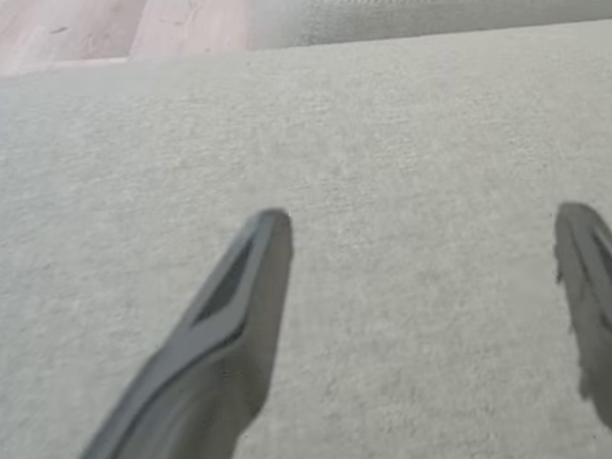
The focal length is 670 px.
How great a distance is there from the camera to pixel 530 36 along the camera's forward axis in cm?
40.6

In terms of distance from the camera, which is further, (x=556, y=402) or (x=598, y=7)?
(x=598, y=7)

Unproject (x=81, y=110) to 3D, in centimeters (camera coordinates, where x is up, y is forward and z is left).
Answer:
(6.2, 35.9, 11.3)

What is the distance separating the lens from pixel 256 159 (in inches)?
11.86

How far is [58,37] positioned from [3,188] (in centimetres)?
115.8

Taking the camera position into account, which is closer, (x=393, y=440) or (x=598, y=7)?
(x=393, y=440)

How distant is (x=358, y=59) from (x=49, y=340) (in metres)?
0.24

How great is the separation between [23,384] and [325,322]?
92mm

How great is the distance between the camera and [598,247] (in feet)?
0.29

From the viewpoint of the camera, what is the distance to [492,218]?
253 mm

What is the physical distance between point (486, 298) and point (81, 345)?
0.434 feet

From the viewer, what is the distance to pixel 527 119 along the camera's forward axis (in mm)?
307

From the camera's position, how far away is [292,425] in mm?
200

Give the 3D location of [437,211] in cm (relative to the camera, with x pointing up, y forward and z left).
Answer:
(0.7, 25.9, -5.2)

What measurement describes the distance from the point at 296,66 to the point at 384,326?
21.2 centimetres

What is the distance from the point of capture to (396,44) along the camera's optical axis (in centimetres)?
41.7

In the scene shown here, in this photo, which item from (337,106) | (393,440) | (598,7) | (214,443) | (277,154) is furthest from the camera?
(598,7)

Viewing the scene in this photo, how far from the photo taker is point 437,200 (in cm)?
26.4

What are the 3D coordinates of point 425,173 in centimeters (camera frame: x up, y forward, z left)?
(2.4, 28.0, -5.0)

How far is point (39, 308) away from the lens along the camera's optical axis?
0.806ft

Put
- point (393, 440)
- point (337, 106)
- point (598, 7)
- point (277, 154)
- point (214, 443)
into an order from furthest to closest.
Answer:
point (598, 7) → point (337, 106) → point (277, 154) → point (393, 440) → point (214, 443)

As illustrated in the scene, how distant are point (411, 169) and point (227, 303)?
0.669 feet

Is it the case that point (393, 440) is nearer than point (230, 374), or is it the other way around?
point (230, 374)
